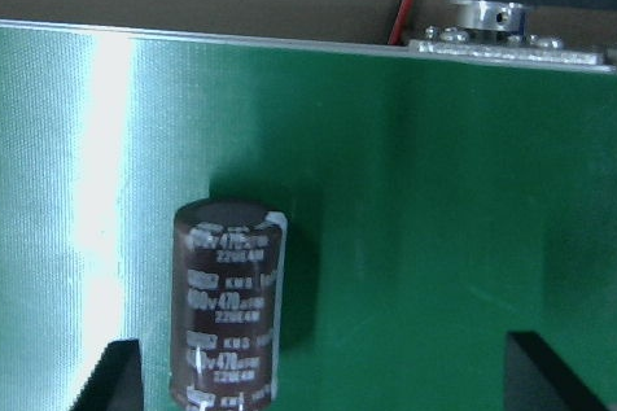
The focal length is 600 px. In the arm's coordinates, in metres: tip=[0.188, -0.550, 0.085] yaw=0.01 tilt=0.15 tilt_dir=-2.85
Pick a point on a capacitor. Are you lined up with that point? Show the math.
Capacitor: at (228, 306)
Spot straight below the gripper: (324, 317)
Error right in the picture ≈ -0.023 m
Error up in the picture ≈ 0.014 m
Picture right, in the arm's axes = (cos(yaw), sin(yaw)) = (cos(0.01), sin(0.01)) = (1.000, 0.010)
Picture up, in the arm's axes = (-sin(yaw), cos(yaw)) = (-0.010, 1.000)
Move = error right × picture right + error up × picture up = -0.023 × (1.000, 0.010) + 0.014 × (-0.010, 1.000) = (-0.023, 0.014) m
Target = tip + move = (0.188, -0.550) + (-0.023, 0.014) = (0.165, -0.536) m
Distance to move = √((-0.023)² + 0.014²) = 0.027 m
Lined up (within 0.02 m)? 0.027 ≥ 0.02, so no
